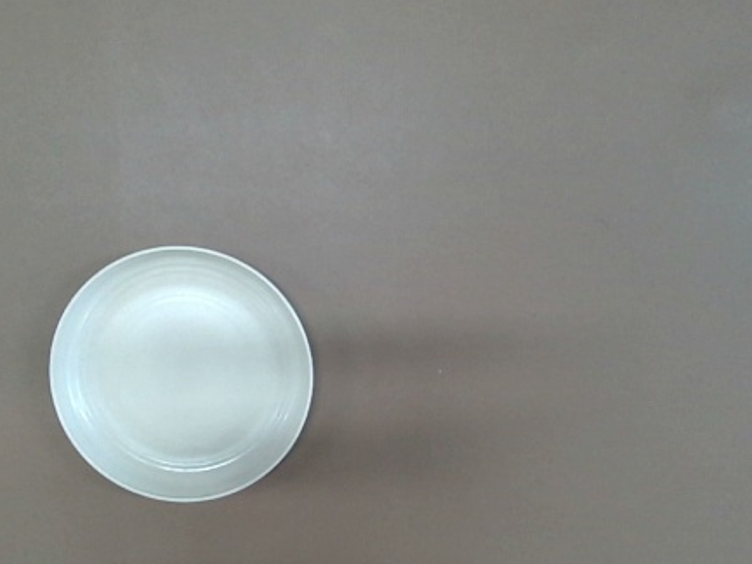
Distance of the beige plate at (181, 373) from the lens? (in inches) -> Estimated at 21 inches.
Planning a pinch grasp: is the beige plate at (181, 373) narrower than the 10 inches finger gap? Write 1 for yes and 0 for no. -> 1
